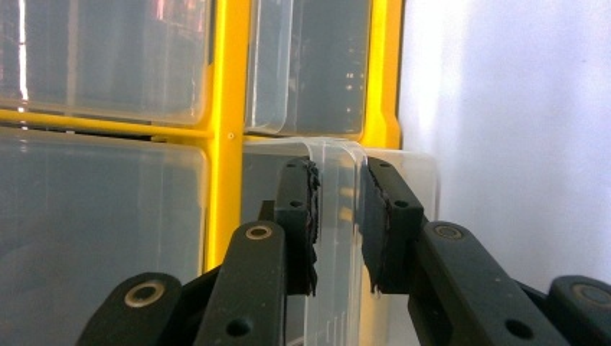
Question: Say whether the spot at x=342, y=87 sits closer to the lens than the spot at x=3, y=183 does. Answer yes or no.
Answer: No

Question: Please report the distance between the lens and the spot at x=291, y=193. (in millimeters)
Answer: The range from the camera to the spot at x=291, y=193 is 84 millimetres.

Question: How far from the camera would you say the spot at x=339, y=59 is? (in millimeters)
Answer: The spot at x=339, y=59 has a depth from the camera of 166 millimetres.

